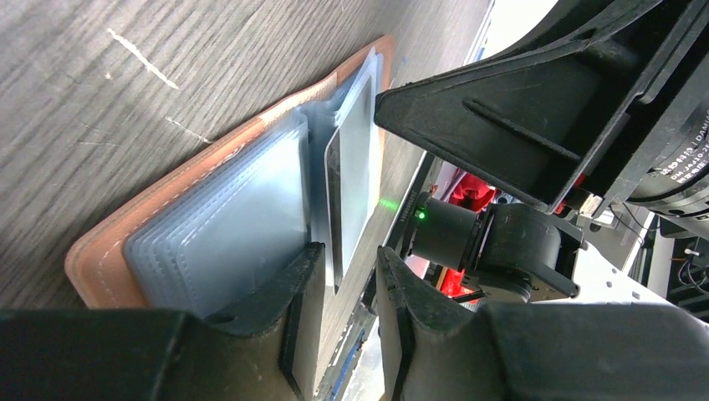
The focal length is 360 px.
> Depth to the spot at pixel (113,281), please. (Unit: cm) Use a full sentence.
Relative to the camera, the spot at pixel (113,281) sits at a depth of 7.0 centimetres.
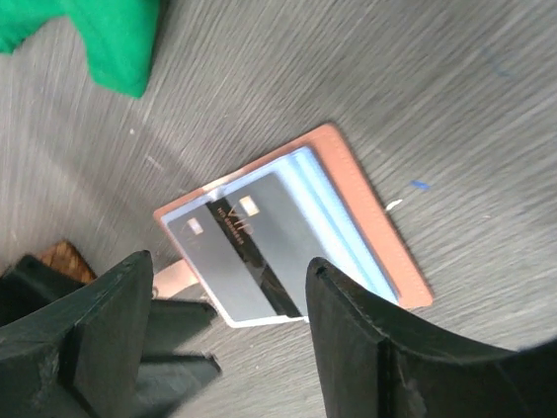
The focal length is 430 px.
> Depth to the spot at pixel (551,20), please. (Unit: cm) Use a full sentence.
Relative to the camera, the spot at pixel (551,20) sits at a depth of 14.1 centimetres.
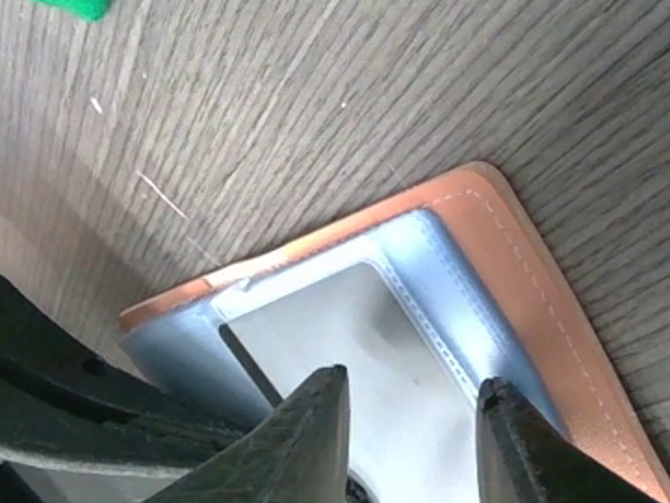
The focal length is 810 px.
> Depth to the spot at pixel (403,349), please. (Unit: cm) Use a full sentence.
Relative to the camera, the spot at pixel (403,349) sits at a depth of 15.5 centimetres.
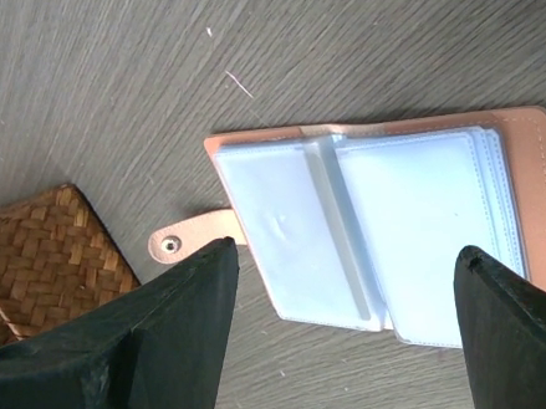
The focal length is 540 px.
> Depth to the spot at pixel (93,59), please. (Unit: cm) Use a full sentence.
Relative to the camera, the spot at pixel (93,59) sits at a depth of 29.4 centimetres.
